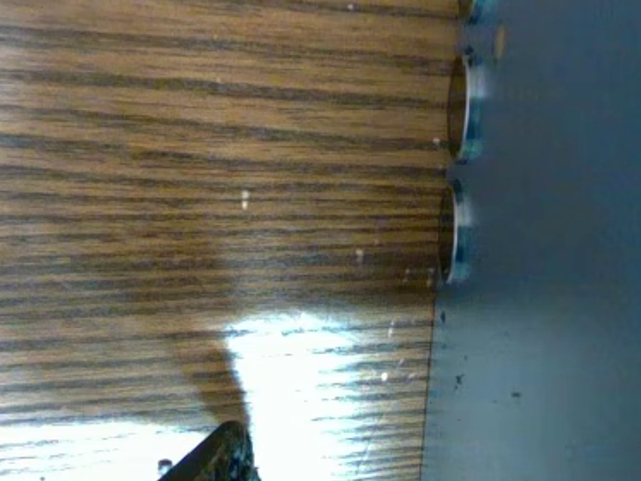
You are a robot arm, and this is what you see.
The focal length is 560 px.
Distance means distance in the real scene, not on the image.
Straight-line distance, pixel (119,416) to pixel (519,471): 6.6 cm.
In this photo, of pixel (435,368) and pixel (543,380), the more distant one is pixel (435,368).
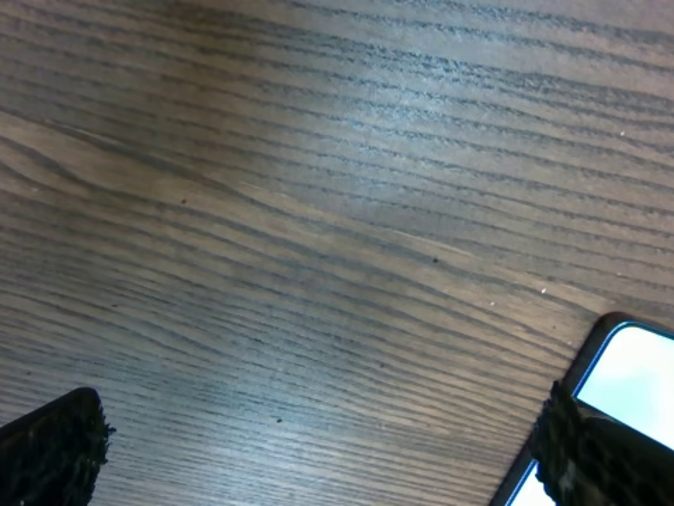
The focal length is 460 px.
Straight-line distance, pixel (391,238) to pixel (600,361): 9.5 cm.
In this photo, of pixel (600,361) and pixel (135,90), the more distant one is pixel (600,361).
